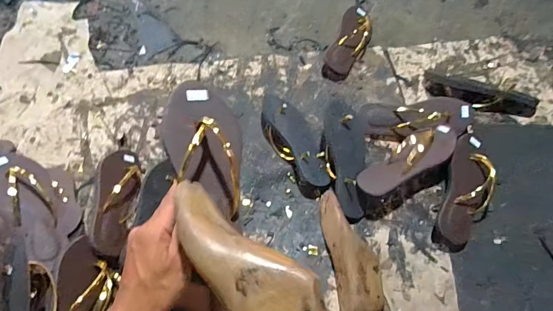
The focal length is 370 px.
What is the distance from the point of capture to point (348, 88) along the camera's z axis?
35.01 inches

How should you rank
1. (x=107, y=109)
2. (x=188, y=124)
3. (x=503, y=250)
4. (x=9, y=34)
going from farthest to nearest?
(x=9, y=34)
(x=107, y=109)
(x=503, y=250)
(x=188, y=124)

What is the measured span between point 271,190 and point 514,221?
0.474 meters

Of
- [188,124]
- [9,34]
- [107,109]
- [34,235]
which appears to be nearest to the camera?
[188,124]

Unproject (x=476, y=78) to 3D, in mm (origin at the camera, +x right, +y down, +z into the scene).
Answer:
(475, -183, 878)

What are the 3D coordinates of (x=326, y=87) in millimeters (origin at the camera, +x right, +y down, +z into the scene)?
(119, -165, 888)

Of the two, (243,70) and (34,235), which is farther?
(243,70)

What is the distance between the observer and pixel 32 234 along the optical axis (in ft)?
2.018

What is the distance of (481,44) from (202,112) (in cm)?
82.4

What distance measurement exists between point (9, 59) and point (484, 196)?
3.845ft

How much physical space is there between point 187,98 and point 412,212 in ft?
1.703

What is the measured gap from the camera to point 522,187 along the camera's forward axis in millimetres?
736

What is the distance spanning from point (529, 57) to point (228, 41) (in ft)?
2.449

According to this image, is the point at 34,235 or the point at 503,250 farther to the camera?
the point at 503,250

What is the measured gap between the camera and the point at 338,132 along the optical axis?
76.4 cm

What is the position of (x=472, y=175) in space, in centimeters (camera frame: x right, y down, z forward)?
(37.5, 3.7, 70.9)

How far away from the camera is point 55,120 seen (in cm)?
87.0

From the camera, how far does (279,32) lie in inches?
39.01

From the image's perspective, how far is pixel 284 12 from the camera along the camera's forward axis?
1.026 metres

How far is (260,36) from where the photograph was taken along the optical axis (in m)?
0.983

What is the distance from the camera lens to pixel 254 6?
1.036 m

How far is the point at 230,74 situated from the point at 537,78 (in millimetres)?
729

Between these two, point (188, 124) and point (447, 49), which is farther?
point (447, 49)
